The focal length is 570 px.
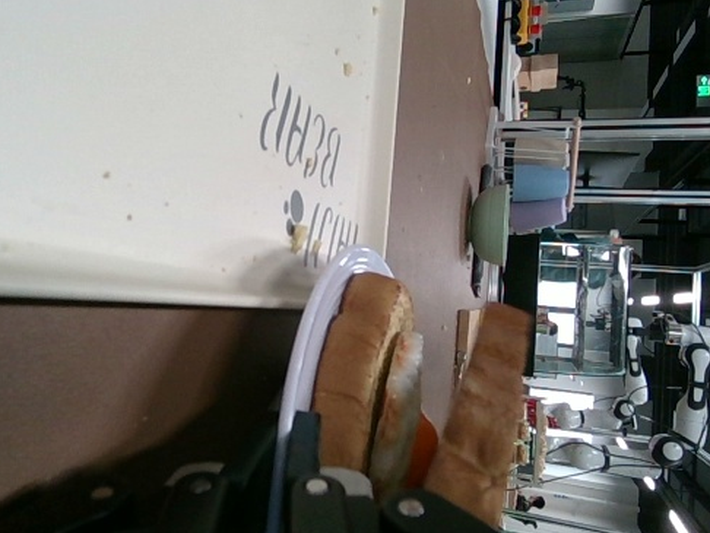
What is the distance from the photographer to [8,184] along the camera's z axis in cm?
9.7

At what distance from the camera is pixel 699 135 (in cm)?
123.5

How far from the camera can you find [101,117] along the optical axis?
11.9 centimetres

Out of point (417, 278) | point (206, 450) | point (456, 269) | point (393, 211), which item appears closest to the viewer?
point (206, 450)

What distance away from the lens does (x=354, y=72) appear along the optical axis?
11.30 inches

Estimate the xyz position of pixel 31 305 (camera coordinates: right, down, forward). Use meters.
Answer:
(-0.063, 0.008, 0.106)

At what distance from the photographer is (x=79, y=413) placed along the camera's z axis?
4.73 inches

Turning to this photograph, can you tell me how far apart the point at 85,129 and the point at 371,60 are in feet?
0.760

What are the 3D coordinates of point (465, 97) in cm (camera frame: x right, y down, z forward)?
(15.0, -23.2, 77.8)

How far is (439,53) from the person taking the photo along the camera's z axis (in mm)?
557

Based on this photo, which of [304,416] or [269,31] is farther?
[269,31]

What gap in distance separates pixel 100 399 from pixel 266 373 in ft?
0.299

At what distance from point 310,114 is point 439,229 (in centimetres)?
39.2

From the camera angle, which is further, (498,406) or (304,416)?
(498,406)

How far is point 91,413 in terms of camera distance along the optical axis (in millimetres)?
124

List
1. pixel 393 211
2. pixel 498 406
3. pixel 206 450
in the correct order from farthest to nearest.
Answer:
pixel 393 211, pixel 498 406, pixel 206 450

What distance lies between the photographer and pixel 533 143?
46.16 inches

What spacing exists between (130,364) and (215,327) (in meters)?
0.041

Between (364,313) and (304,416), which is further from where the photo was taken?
(364,313)

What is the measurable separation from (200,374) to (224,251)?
0.125 ft

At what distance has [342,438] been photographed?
0.552ft

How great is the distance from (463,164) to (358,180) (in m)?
0.525

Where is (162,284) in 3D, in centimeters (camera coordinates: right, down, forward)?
(-5.0, 0.5, 14.5)
